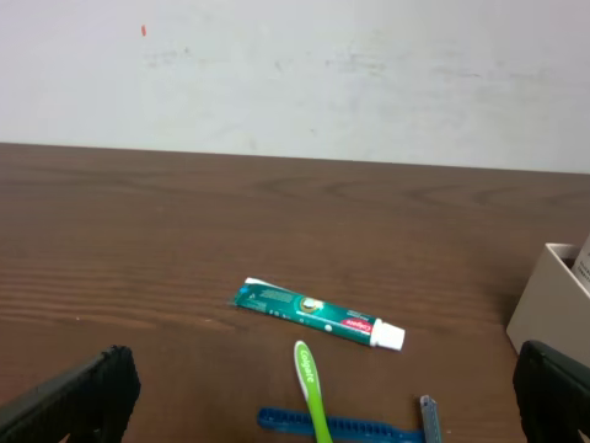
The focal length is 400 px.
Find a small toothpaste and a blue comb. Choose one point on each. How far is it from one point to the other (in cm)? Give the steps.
Small toothpaste: pixel (262, 297), depth ~ 33.6 cm
Blue comb: pixel (282, 420), depth ~ 25.2 cm
Gap in the image plane ~ 6.7 cm
Depth gap = 33.6 - 25.2 = 8.4 cm
Total distance = sqrt(gap in the image plane**2 + depth gap**2) = sqrt(6.7**2 + 8.4**2) = 10.7 cm
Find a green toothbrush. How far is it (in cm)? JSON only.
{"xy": [304, 358], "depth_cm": 29.2}
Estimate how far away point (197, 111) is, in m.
0.580
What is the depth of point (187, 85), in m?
0.561
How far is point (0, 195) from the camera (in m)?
0.467
